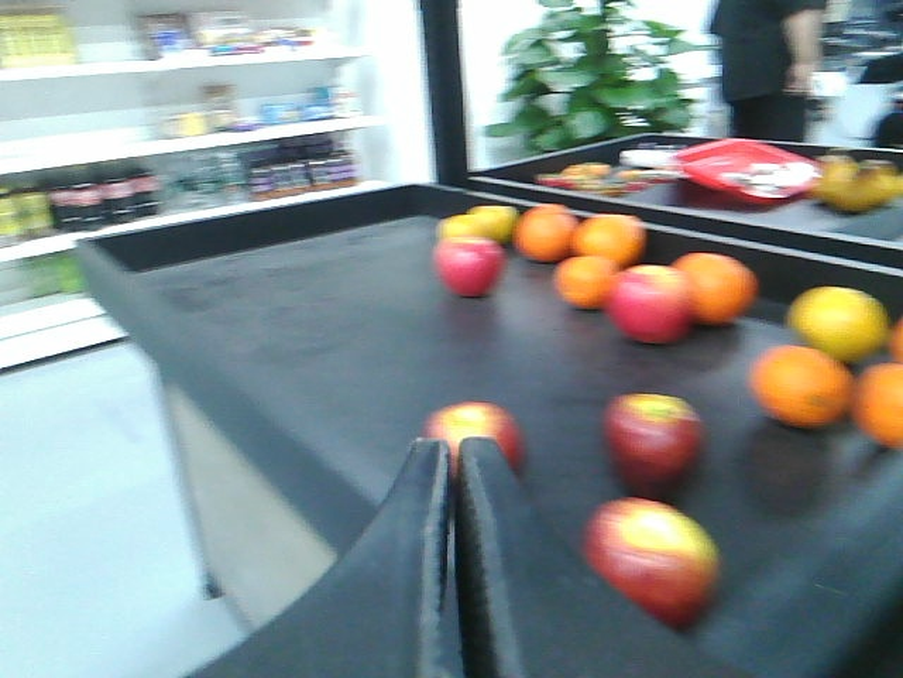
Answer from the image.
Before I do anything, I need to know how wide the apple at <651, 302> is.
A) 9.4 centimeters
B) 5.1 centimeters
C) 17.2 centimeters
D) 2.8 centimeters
A) 9.4 centimeters
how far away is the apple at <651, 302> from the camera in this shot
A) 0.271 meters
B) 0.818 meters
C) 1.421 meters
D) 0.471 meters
B) 0.818 meters
